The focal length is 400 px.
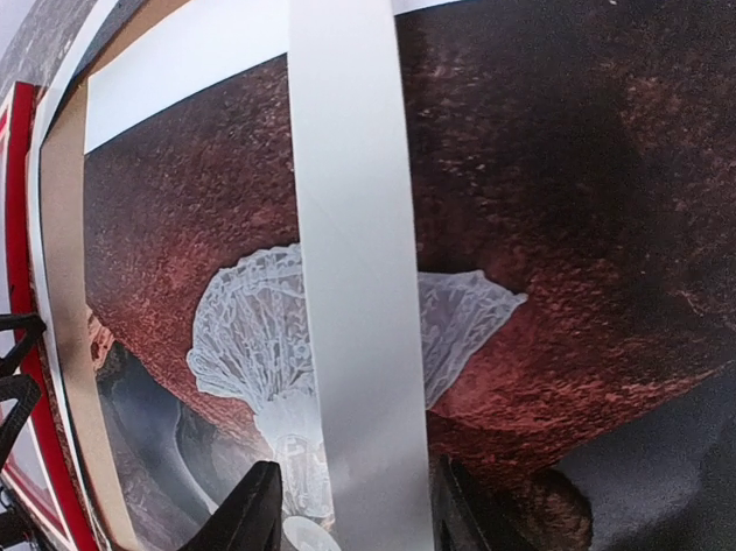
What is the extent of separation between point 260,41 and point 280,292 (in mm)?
86

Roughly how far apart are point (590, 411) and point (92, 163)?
23.8cm

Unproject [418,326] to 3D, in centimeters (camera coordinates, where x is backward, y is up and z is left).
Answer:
(-9.7, -1.3, -1.2)

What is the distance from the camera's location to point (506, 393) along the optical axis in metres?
0.089

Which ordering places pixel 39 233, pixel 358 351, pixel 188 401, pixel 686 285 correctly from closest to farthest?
pixel 686 285 → pixel 358 351 → pixel 188 401 → pixel 39 233

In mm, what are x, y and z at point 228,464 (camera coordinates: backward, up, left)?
(-136, -73, 54)

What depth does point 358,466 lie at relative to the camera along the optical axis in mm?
109

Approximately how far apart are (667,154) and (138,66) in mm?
209

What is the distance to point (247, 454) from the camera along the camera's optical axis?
0.130m

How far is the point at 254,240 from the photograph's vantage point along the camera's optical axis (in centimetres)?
12.1

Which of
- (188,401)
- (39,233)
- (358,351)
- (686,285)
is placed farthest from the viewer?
(39,233)

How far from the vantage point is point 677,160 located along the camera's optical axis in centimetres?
6.9

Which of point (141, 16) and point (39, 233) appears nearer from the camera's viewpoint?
point (141, 16)

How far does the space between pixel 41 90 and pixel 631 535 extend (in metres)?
0.443

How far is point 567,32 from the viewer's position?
7.7cm

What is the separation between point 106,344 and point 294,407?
0.124m

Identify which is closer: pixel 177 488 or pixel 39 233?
pixel 177 488

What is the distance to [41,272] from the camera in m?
0.218

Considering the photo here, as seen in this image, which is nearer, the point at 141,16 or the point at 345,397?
the point at 345,397

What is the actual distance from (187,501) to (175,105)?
17.5cm

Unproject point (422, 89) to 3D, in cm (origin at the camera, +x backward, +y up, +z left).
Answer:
(-9.4, 4.8, -1.4)

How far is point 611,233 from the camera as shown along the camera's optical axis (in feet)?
0.254

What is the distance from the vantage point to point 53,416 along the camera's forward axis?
24.2cm
